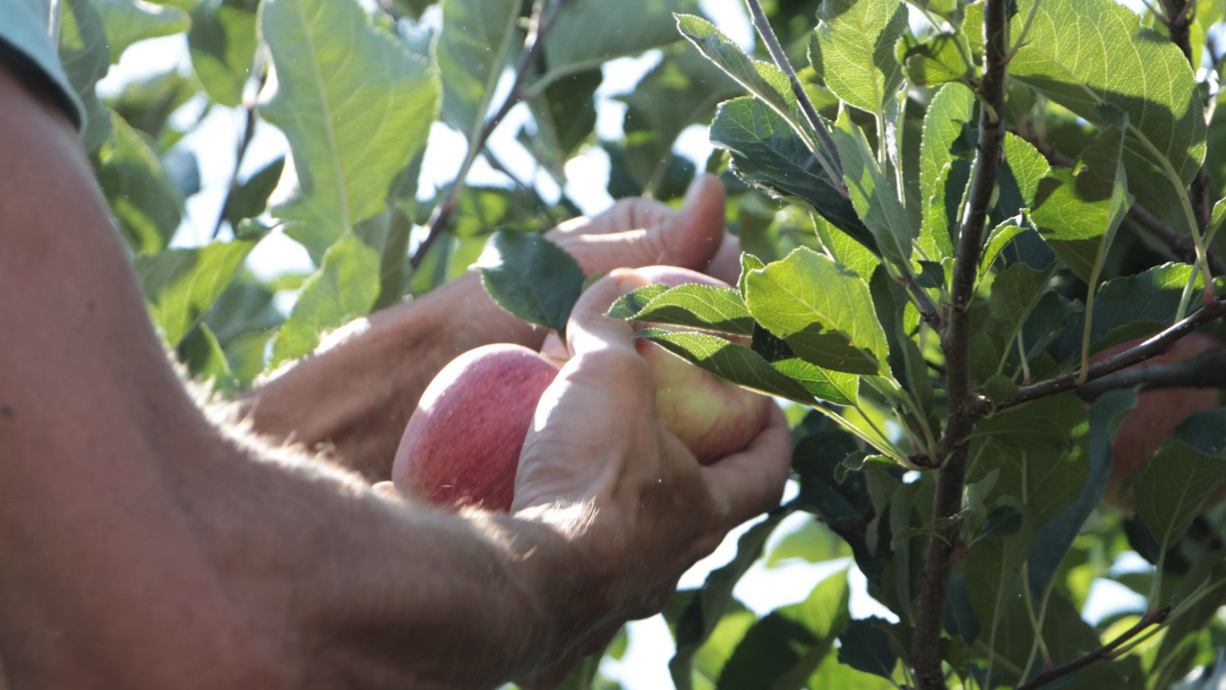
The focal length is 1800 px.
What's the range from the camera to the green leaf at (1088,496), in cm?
about 72.3 cm
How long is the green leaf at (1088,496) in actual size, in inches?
about 3.5 in
